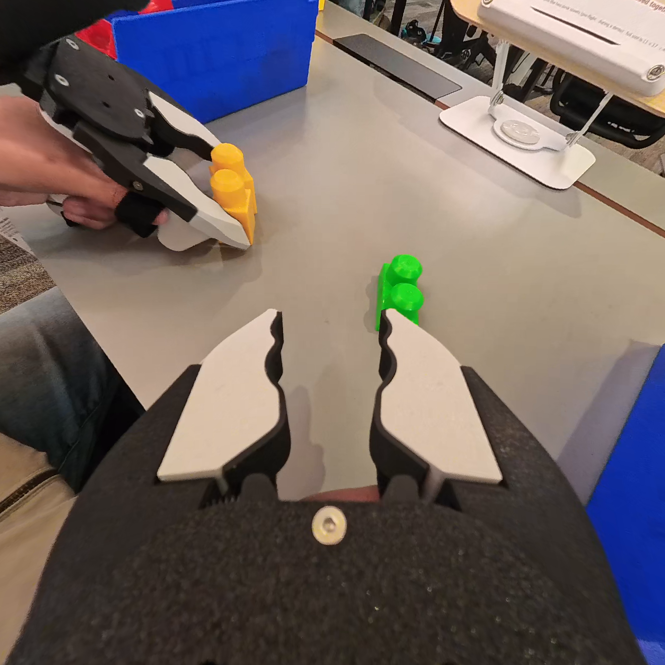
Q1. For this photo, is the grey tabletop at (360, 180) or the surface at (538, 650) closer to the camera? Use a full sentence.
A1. Of the grey tabletop at (360, 180) and the surface at (538, 650), nearest the camera position is the surface at (538, 650).

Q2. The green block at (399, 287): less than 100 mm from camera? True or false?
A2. False

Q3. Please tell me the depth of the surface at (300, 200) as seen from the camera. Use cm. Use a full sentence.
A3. Looking through the camera, the surface at (300, 200) is about 31.3 cm away.

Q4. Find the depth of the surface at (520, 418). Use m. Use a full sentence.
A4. The range from the camera to the surface at (520, 418) is 0.223 m.

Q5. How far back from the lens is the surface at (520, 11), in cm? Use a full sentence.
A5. Seen from the camera, the surface at (520, 11) lies at a depth of 30.2 cm.

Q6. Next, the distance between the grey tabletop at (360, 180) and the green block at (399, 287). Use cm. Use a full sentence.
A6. Taking depth into account, the grey tabletop at (360, 180) and the green block at (399, 287) are 19.8 cm apart.

